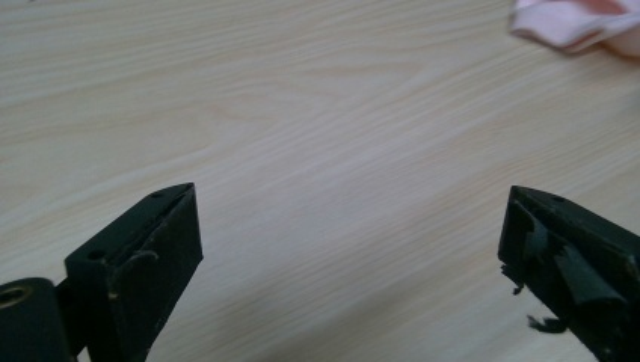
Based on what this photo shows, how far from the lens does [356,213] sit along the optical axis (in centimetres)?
14.3

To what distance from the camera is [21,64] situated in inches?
6.72

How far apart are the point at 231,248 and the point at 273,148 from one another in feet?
0.168

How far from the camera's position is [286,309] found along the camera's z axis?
0.121 metres

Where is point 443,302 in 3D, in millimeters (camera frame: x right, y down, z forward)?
(47, 47, 126)

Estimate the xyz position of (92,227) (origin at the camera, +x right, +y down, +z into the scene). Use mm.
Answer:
(-92, 18, 131)

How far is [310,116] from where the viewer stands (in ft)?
0.553

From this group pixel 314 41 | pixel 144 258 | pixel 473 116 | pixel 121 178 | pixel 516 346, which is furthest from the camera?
pixel 314 41

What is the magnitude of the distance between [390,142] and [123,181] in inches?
4.90

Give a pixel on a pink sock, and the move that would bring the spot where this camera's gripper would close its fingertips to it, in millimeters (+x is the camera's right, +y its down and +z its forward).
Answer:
(574, 23), offset (157, -111, 99)

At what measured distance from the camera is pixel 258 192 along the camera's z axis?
0.475 ft

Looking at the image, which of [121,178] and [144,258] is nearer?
[144,258]

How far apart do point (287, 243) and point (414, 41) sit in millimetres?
152

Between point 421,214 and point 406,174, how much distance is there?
21 mm

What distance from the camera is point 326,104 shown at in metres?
0.173

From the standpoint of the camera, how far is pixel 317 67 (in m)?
0.187

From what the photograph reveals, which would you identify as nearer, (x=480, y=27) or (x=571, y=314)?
(x=571, y=314)

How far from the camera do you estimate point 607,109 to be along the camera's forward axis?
0.615ft
